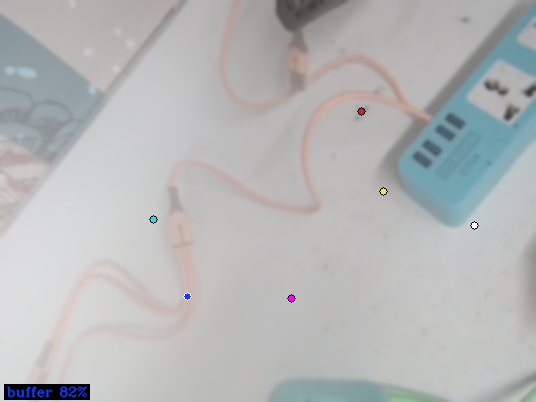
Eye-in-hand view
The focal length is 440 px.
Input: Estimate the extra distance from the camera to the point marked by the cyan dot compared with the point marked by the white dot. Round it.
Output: Roughly 0.11 m.
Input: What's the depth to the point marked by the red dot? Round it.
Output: Around 0.33 m.
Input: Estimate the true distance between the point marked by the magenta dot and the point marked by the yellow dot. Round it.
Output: About 0.09 m.
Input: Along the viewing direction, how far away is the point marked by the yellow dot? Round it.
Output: Depth: 0.30 m.
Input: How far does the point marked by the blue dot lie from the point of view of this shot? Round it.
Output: Estimated at 0.33 m.
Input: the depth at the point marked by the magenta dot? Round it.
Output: I'd say 0.30 m.
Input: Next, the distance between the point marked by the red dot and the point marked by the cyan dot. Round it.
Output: Roughly 0.19 m.
